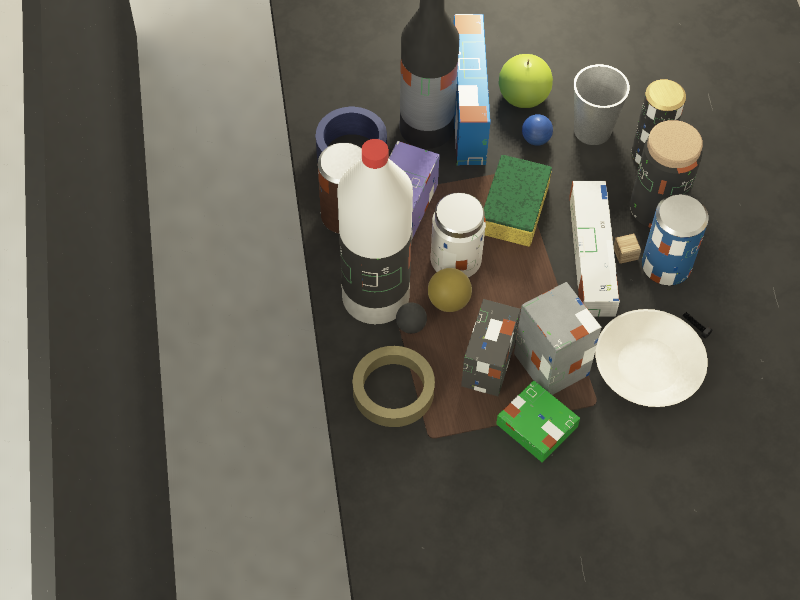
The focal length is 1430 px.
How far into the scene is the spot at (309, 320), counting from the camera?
8.4 feet
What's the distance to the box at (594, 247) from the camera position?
6.1 feet
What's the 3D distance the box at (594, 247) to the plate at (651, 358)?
0.5 feet
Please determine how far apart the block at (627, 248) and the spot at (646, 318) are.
0.3 feet
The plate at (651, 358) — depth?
6.0 feet
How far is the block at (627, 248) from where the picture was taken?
6.2 feet
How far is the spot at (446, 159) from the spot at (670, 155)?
1.1 feet
